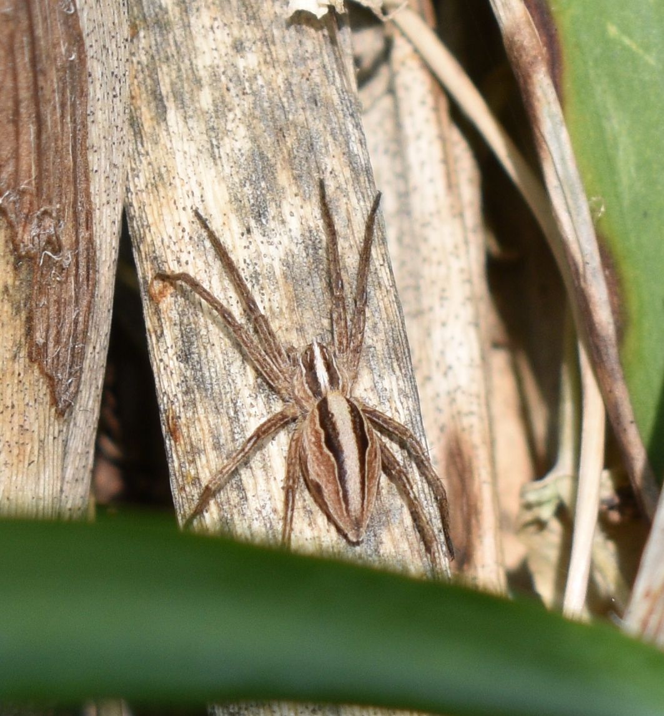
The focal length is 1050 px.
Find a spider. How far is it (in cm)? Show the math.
Position in the image: (322, 406)
Endpoints: (196, 211), (434, 566)
Span in the image = sqrt((434 - 196)^2 + (566 - 211)^2) = 427 px
Actual span: about 3.1 cm
Depth = focal length * actual span / span in the image = 1050 * 3.1 / 427 = 7.6 cm
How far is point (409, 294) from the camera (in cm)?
9.2
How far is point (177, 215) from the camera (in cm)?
7.5
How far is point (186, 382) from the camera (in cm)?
7.3
